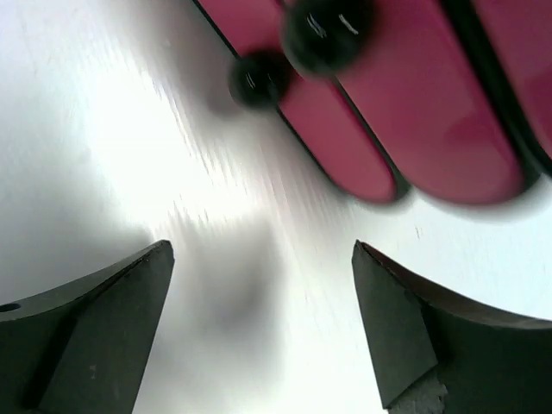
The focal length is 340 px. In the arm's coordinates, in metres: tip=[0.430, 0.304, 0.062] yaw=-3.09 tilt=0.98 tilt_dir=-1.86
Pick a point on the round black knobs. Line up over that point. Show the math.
Round black knobs: pixel (323, 34)
Going straight down, the gripper lands at: (229, 242)
Offset right in the picture ≈ -0.008 m (measured in the arm's xy plane; from this camera angle, the point appears right of the landing spot)
Offset up in the picture ≈ 0.065 m
Picture right, in the arm's axes = (cos(yaw), sin(yaw)) = (cos(-3.09), sin(-3.09)) = (-0.999, -0.052)
Picture up, in the arm's axes = (-sin(yaw), cos(yaw)) = (0.052, -0.999)
Move = offset right × picture right + offset up × picture up = -0.008 × (-0.999, -0.052) + 0.065 × (0.052, -0.999) = (0.011, -0.065) m
Target = tip + move = (0.430, 0.304) + (0.011, -0.065) = (0.441, 0.239) m
Distance to move = √(0.011² + (-0.065)²) = 0.066 m
Lined up to begin with (within 0.02 m)? 0.066 ≥ 0.02, so no
